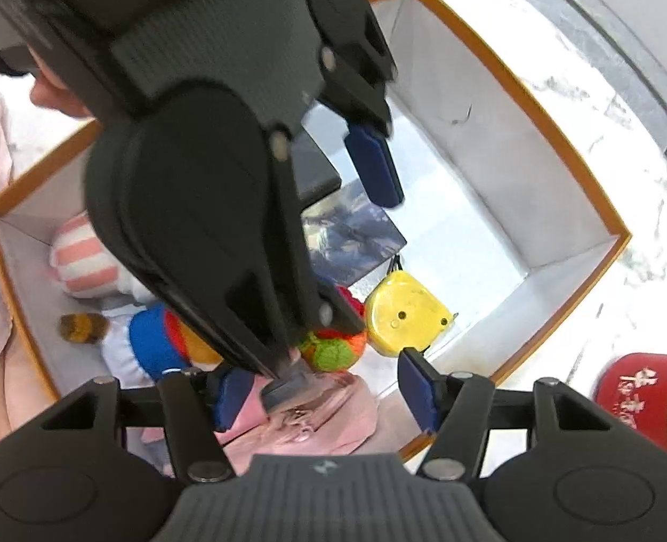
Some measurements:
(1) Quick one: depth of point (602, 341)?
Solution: Approx. 30.5 centimetres.
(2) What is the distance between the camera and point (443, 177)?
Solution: Approx. 31.3 centimetres.
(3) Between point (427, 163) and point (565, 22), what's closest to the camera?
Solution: Point (427, 163).
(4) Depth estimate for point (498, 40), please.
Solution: Approx. 36.2 centimetres.
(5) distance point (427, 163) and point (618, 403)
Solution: Approx. 26.4 centimetres.
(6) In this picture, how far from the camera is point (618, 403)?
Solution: Approx. 26.0 centimetres.
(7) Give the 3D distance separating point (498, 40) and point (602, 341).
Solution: Approx. 33.3 centimetres.
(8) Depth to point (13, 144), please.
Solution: Approx. 28.6 centimetres.
